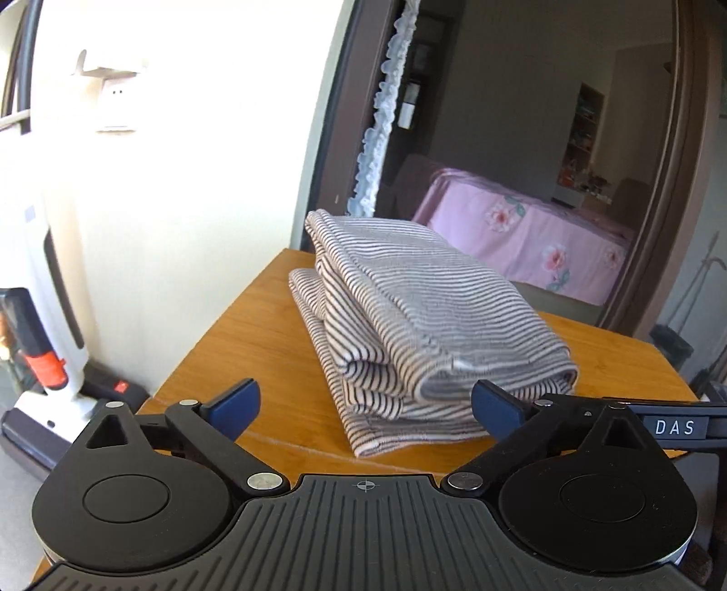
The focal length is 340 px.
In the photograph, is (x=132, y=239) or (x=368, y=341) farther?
(x=132, y=239)

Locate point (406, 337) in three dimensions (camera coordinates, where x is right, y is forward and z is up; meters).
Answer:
(0.020, 0.160, -0.018)

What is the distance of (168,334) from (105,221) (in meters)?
0.253

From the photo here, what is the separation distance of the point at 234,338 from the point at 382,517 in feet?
0.674

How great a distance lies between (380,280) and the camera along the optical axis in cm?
20.0

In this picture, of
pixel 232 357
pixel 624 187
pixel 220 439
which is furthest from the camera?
pixel 624 187

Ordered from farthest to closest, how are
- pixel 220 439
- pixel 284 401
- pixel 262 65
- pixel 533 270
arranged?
pixel 533 270 → pixel 262 65 → pixel 284 401 → pixel 220 439

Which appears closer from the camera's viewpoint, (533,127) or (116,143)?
(116,143)

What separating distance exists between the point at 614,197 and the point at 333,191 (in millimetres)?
3141

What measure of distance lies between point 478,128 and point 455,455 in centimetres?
325.1

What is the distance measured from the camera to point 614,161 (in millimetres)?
2460

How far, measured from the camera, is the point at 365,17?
0.411 meters

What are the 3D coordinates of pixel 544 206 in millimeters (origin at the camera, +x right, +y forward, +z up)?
(709, 1170, 365)

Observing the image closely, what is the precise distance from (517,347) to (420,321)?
6.5 centimetres

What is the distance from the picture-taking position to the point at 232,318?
0.821 ft

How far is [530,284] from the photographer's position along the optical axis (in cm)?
124.9

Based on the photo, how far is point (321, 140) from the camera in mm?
507

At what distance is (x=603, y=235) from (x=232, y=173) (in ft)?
4.627

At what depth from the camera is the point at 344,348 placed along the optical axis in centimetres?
16.7

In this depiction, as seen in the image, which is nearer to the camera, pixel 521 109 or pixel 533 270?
pixel 533 270

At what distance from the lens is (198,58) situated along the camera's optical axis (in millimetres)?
363

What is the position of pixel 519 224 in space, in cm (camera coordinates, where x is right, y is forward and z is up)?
(57.0, 114.3, 27.6)

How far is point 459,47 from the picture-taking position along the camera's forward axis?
243.7 cm
